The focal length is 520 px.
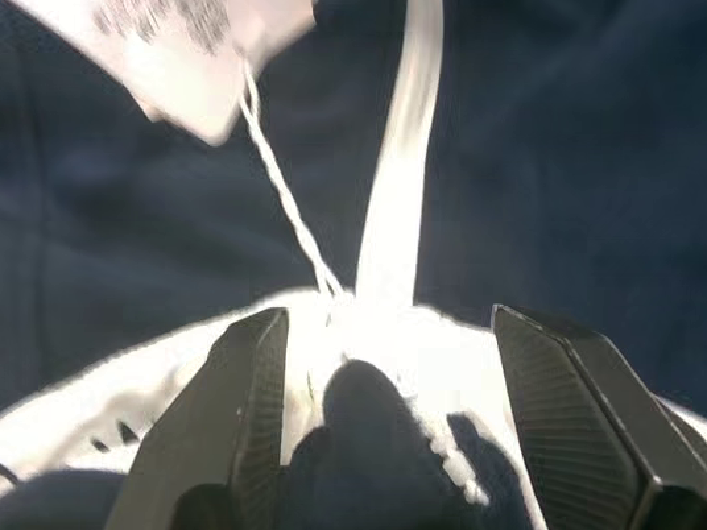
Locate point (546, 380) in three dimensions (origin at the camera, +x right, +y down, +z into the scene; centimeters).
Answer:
(3.0, 1.8, 8.0)

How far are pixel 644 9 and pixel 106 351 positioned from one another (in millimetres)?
189

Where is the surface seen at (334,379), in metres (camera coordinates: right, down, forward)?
(-0.004, 0.024, 0.107)

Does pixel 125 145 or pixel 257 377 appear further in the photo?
pixel 125 145

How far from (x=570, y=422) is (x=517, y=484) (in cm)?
2.8

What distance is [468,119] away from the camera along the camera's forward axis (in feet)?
0.537

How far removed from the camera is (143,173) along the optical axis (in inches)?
5.98

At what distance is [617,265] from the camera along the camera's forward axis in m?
0.137

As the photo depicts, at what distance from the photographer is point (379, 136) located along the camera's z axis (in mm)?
161

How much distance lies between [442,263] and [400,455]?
61 mm

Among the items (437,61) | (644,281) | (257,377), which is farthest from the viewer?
(437,61)

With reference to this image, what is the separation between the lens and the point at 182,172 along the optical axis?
15.3cm

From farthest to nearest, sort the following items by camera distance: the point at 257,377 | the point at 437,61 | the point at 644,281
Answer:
the point at 437,61 → the point at 644,281 → the point at 257,377

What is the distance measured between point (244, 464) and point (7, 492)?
5.6 cm

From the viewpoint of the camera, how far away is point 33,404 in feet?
0.374

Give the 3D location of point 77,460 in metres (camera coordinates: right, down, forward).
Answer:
(-0.054, 0.039, 0.098)

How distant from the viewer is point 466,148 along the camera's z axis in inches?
6.24

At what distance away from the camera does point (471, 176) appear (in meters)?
0.154

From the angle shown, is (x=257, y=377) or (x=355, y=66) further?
(x=355, y=66)

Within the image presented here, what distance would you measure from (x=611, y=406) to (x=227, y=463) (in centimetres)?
4.8

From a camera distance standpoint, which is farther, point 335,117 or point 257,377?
point 335,117

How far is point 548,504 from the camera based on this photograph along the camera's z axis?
7.9cm
